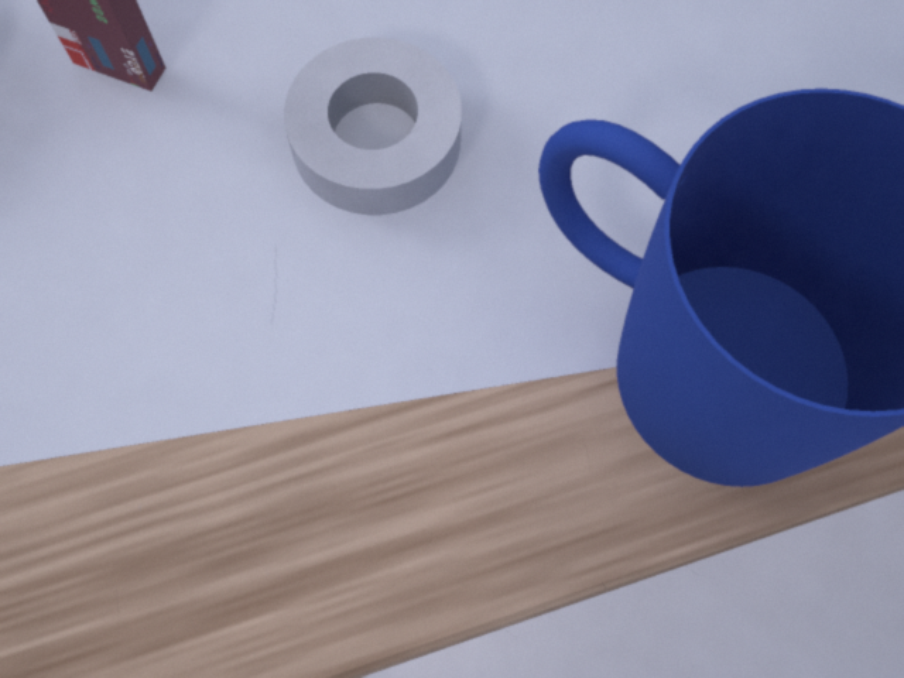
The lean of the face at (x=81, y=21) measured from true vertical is 0 deg.
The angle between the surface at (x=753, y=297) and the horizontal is 0 deg.
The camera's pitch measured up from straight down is 21 deg.
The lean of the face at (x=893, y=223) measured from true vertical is 2 deg.
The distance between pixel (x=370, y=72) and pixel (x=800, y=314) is 17.2 centimetres.
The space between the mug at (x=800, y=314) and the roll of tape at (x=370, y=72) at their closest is 4.5 centimetres.
